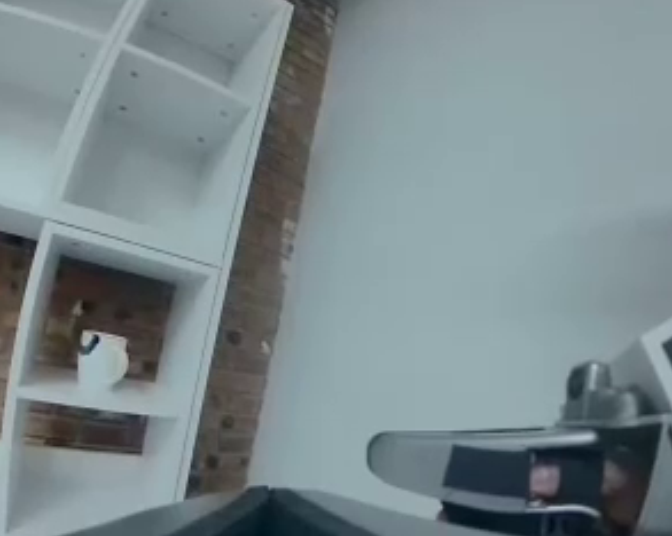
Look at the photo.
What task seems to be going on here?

Unclear; perhaps a robot moving around a room

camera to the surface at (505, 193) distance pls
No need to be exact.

65 cm

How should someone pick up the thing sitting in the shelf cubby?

Gently, by its handle

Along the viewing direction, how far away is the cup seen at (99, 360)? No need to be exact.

46 cm

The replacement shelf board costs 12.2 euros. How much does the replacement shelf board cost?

12.2 euros

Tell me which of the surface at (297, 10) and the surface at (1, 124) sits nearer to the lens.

The surface at (1, 124)

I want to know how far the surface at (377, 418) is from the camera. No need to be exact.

68 cm

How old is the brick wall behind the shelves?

The photo can't tell me how old the brick wall is.

